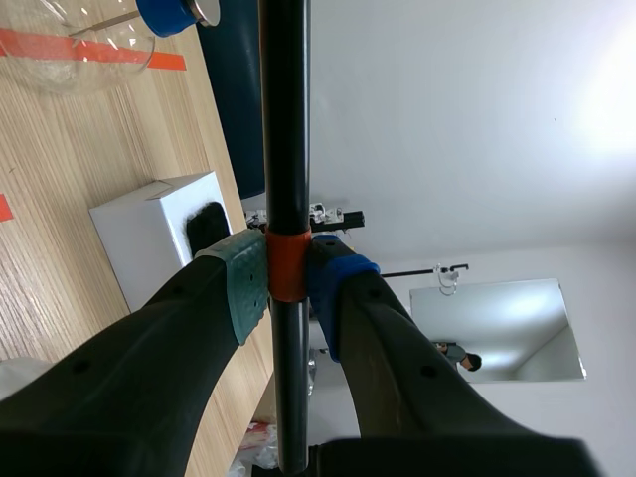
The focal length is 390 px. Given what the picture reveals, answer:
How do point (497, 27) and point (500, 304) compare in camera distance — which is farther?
point (500, 304)

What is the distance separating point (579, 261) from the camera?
2350 mm

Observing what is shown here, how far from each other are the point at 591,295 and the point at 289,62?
2.710 metres

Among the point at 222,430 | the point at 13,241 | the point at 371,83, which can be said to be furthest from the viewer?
the point at 371,83

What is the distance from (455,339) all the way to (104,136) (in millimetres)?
2449

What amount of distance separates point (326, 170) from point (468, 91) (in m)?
0.716

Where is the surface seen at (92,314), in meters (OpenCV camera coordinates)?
(-0.208, 0.070, 0.346)

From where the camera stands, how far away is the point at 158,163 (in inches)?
18.08

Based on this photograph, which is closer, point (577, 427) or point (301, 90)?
point (301, 90)

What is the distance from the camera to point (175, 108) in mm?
502

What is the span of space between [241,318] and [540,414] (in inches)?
98.54

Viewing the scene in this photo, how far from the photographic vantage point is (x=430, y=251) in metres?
2.508

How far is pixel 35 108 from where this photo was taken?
0.311 meters

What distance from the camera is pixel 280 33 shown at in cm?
9.8

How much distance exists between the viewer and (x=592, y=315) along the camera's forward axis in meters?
2.223

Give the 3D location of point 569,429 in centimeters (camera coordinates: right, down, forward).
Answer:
(129.5, 102.1, 202.2)

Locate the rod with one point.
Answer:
(285, 120)

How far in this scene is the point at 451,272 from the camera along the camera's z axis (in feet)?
8.276
